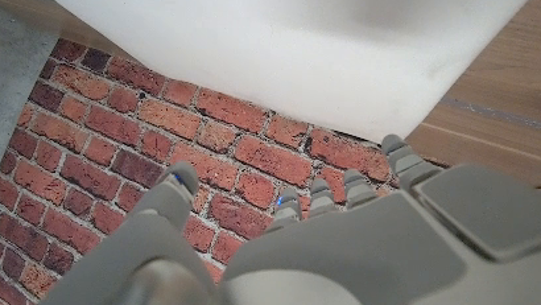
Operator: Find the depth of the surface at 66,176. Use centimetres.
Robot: 79.5
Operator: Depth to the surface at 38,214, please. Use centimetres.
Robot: 80.1
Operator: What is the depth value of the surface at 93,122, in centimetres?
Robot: 80.3
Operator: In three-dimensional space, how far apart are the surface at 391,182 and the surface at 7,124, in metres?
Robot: 1.105
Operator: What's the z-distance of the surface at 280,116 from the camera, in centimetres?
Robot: 66.4
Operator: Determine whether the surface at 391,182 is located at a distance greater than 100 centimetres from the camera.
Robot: No.
